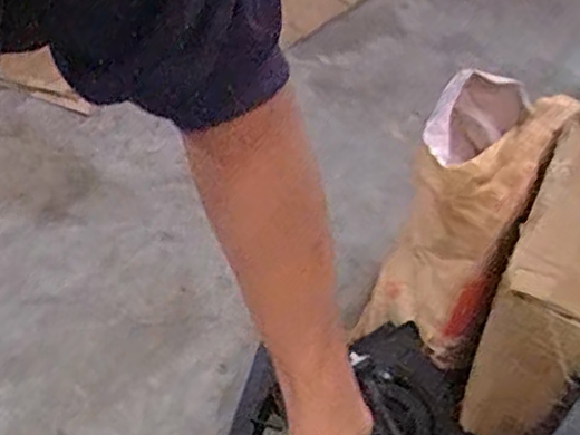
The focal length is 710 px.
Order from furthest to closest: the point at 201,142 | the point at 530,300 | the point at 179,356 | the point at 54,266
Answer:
1. the point at 54,266
2. the point at 179,356
3. the point at 530,300
4. the point at 201,142

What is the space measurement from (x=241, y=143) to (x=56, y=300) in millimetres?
1264

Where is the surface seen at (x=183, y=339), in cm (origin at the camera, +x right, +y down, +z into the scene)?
(-21.4, 24.5, 142.1)

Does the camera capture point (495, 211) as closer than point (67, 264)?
Yes

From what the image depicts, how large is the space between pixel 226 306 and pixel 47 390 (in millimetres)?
391

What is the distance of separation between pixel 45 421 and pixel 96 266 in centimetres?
37.2

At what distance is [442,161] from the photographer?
104.1 centimetres

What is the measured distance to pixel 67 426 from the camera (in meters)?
1.329

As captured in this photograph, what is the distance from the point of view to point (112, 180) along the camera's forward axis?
1.701 m

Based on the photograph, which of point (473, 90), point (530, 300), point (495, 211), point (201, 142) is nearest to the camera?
point (201, 142)

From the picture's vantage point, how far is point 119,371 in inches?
54.37

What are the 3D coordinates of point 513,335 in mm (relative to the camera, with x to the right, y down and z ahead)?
(292, 155, 971)

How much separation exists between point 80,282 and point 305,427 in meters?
1.243

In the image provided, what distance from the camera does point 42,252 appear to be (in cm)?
159.1

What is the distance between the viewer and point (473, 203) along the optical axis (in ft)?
3.461

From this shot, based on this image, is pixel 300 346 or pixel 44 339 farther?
pixel 44 339

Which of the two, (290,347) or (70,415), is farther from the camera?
(70,415)

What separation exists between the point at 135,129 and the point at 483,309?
3.151 feet

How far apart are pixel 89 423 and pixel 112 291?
0.982ft

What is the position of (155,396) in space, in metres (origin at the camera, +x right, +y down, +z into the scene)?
(-0.255, 0.340, 1.341)

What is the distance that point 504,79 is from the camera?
122.9cm

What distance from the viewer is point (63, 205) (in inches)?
66.64

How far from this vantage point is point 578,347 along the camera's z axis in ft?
2.944
